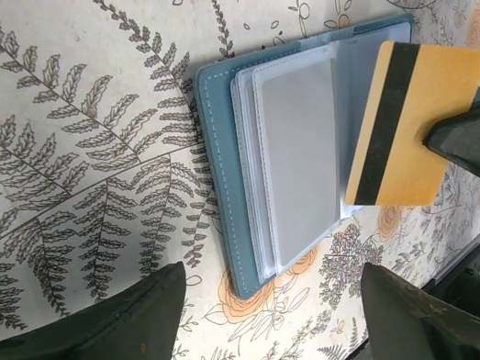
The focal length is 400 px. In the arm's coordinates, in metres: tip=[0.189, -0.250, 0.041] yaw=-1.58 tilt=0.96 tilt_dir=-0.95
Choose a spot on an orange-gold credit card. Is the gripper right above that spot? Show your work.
Orange-gold credit card: at (426, 73)
Spot straight below the gripper: (224, 252)
Gap right in the image: about 0.090 m
Gap up in the image: about 0.071 m
Image right, in the arm's axes = (cos(yaw), sin(yaw)) = (cos(-1.58), sin(-1.58)) = (-0.009, -1.000)
Image up, in the arm's axes = (-sin(yaw), cos(yaw)) = (1.000, -0.009)
Move = gap right * image right + gap up * image up = 0.090 * (-0.009, -1.000) + 0.071 * (1.000, -0.009) = (0.070, -0.091) m
New position = tip + move = (0.189, -0.250) + (0.070, -0.091) = (0.259, -0.341) m
Length of the move = sqrt(0.070^2 + (-0.091)^2) = 0.115 m
Lined up (within 0.02 m)? 0.115 >= 0.02, so no
